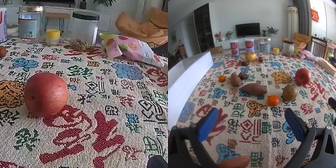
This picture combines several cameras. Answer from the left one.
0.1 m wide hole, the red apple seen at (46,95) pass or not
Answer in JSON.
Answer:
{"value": true}
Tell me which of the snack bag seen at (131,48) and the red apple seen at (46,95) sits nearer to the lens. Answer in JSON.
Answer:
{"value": "red apple"}
